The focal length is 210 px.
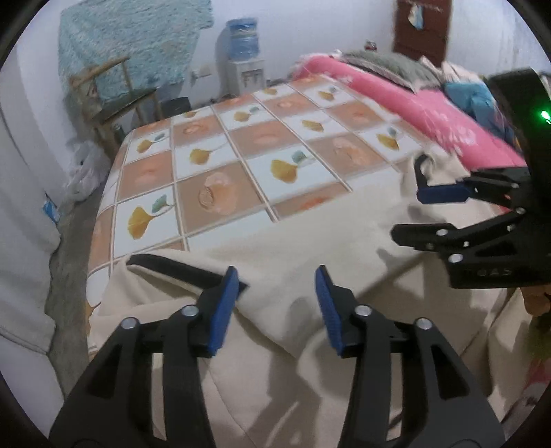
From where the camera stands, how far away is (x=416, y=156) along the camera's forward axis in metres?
0.247

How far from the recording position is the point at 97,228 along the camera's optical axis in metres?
0.221

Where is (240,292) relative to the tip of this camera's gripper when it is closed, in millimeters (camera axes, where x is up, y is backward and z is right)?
(-17, -13, -26)

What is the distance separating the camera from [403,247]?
0.159m

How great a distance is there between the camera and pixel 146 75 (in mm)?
1155

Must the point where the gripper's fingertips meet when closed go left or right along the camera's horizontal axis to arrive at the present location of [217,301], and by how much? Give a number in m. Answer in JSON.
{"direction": "left", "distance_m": 0.026}

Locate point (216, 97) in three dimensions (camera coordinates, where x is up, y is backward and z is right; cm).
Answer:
(111.4, -164.4, -55.0)

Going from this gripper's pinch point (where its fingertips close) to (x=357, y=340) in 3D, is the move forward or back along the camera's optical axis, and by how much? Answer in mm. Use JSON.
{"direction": "back", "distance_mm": 67}

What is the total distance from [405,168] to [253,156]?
0.230m

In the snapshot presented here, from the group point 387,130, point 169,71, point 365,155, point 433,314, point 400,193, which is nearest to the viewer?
point 433,314

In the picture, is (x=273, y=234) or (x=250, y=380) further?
(x=273, y=234)

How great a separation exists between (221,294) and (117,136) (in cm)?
185.4

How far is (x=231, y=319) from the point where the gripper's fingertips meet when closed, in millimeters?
55

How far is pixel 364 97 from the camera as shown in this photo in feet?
1.343

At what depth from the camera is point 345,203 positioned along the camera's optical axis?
20.4cm

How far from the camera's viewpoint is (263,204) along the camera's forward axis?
0.237 meters

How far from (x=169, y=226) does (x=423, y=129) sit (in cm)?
48.0

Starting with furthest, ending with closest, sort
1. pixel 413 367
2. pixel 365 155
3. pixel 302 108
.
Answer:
pixel 302 108, pixel 365 155, pixel 413 367

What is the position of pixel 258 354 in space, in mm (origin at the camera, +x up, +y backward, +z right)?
(-96, -129, -13)

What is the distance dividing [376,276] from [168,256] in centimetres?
16.9

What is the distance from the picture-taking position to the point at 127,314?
0.442 feet

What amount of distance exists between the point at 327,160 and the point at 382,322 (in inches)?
9.89

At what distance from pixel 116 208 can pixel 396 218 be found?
34.6 cm

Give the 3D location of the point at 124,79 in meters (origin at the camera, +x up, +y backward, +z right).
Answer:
(1.109, -1.064, -1.211)

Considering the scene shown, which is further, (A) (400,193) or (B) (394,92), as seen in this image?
(B) (394,92)

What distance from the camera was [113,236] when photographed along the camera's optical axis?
210mm

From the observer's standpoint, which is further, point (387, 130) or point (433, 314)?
point (387, 130)
